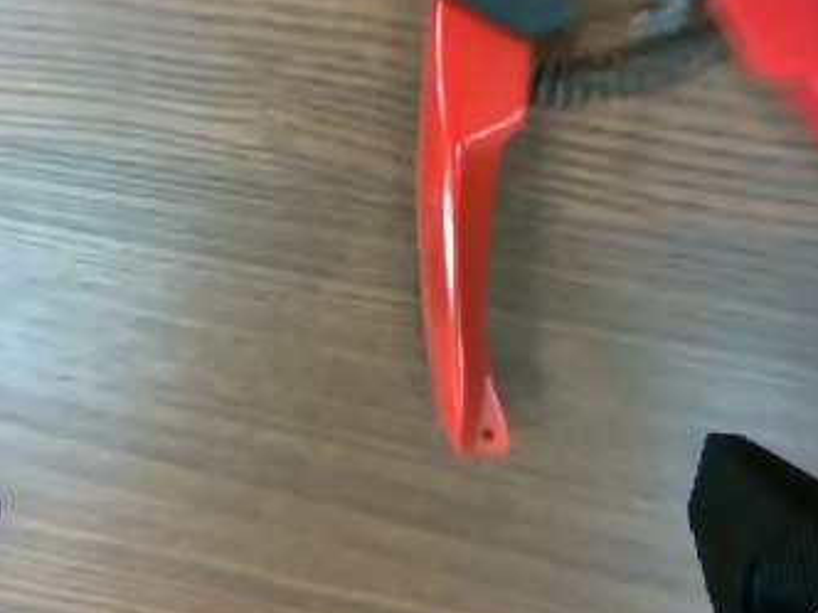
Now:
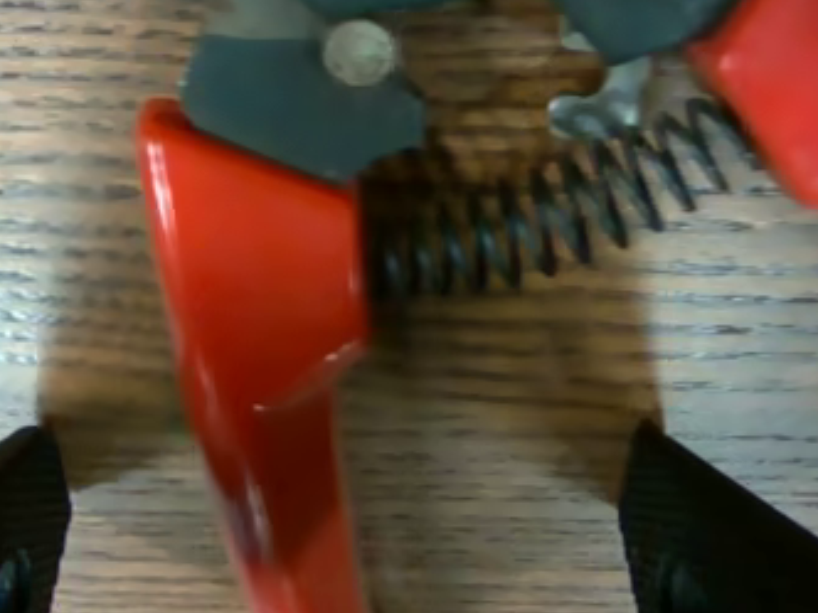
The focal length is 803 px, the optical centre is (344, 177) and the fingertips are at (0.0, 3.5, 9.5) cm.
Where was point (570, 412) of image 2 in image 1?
[620, 211]
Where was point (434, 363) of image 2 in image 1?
[548, 168]
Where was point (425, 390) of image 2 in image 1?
[540, 183]
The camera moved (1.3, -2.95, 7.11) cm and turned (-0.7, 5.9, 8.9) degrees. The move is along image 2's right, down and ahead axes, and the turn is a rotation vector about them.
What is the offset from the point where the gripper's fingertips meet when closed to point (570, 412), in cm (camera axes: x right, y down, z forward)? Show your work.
Match in image 1: (620, 211)
Lens distortion: small
Without the rotation = (620, 211) rotated by (0.7, -5.9, -8.9) degrees = (532, 165)
Disparity in y = 165 - 412 = -247 px
Pixels from centre = 165 - 177 = -12 px
Depth = (focal length * move down - pixels from centre * move ahead) / disparity = (803 * (-2.95) - (-12) * 7.11) / (-247) = (-2368.85 - (-85.32)) / (-247) = -2283.53 / (-247) = 9.2 cm
Right of the camera = (x - centre x) * depth / focal length = (570 - 344) * 9.2 / 803 = 2.6 cm
Down from the camera = (y - centre y) * depth / focal length = (412 - 177) * 9.2 / 803 = 2.7 cm
Offset = (right, down, depth) - fingertips = (2.6, 2.7, 9.2) - (0.0, 3.5, 9.5) = (2.6, -0.8, -0.3) cm
Is that point where the fingertips would close? maybe
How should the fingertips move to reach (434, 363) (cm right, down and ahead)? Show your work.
Match in image 1: (548, 168)
Lens distortion: small
Without the rotation = (548, 168) rotated by (0.7, -5.9, -8.9) degrees = (458, 134)
Disparity in y = 134 - 363 = -229 px
Pixels from centre = 134 - 177 = -43 px
Depth = (focal length * move down - pixels from centre * move ahead) / disparity = (803 * (-2.95) - (-43) * 7.11) / (-229) = (-2368.85 - (-305.73)) / (-229) = -2063.12 / (-229) = 9.0 cm
Right of the camera = (x - centre x) * depth / focal length = (434 - 344) * 9.0 / 803 = 1.0 cm
Down from the camera = (y - centre y) * depth / focal length = (363 - 177) * 9.0 / 803 = 2.1 cm
Offset = (right, down, depth) - fingertips = (1.0, 2.1, 9.0) - (0.0, 3.5, 9.5) = (1.0, -1.4, -0.5) cm
Is that point where the fingertips would close? maybe
